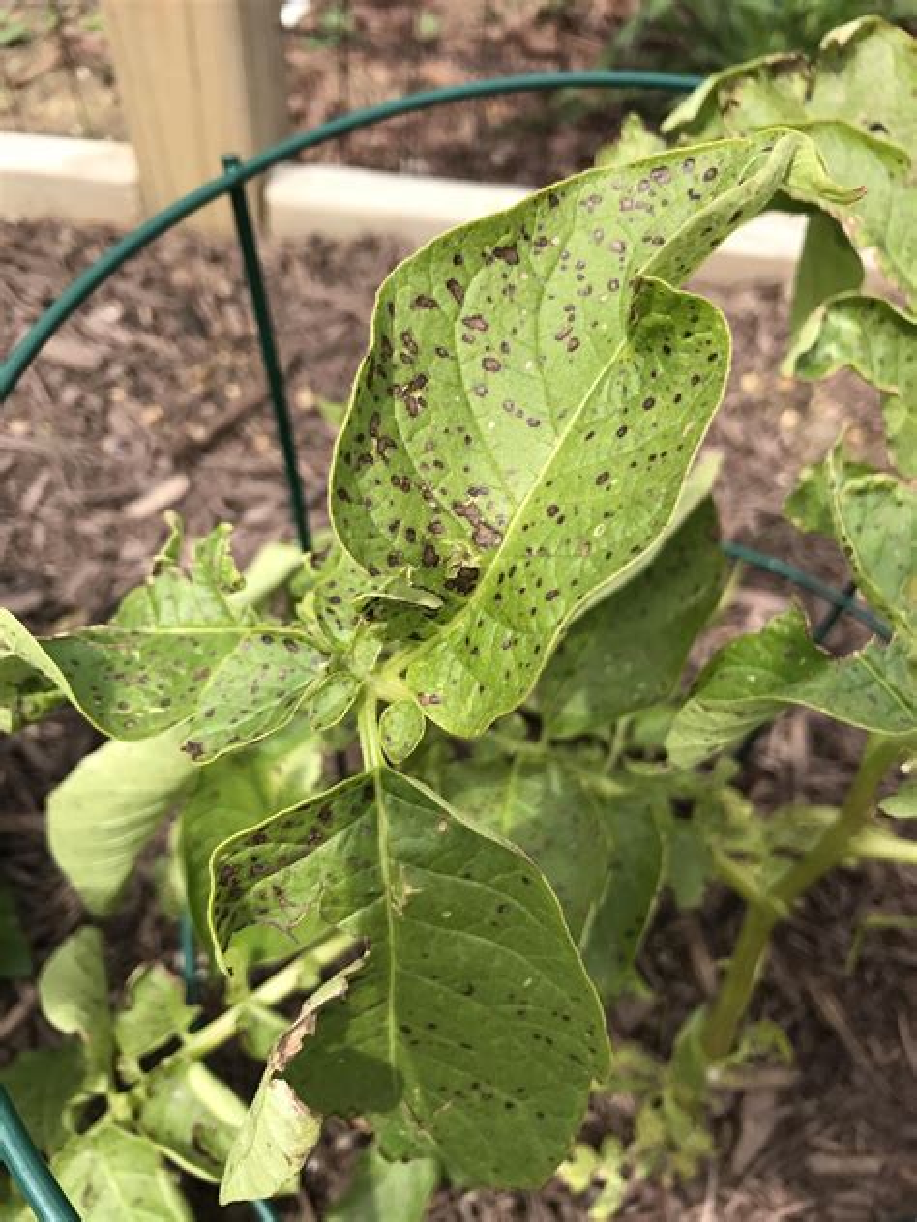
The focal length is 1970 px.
**I'd like the distance from the camera to the green plant stem at (788, 894). Tell me briefly.**
474mm.

